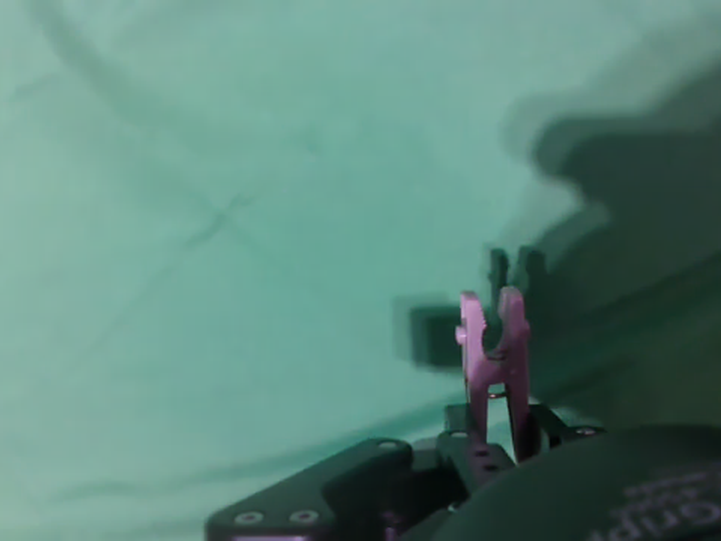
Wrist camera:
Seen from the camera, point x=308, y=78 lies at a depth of 11.7 in.
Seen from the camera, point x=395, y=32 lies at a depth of 11.5 in.
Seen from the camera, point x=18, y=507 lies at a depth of 13.6 in.
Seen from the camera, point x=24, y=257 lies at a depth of 12.6 in.
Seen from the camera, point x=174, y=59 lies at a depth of 11.8 in.
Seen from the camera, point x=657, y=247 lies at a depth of 11.8 in.
